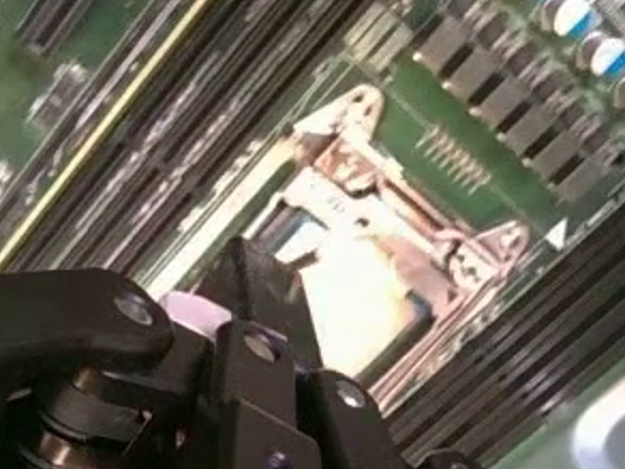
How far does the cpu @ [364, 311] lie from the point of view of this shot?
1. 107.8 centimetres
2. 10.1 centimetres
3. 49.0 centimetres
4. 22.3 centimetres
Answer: 4
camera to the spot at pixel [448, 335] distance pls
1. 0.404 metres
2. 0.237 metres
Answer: 2
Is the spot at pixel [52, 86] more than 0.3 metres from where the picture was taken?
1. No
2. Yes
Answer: 1
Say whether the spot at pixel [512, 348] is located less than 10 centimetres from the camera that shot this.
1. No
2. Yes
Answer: 1
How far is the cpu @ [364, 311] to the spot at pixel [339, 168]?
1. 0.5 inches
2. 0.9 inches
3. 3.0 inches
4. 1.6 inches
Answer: 4
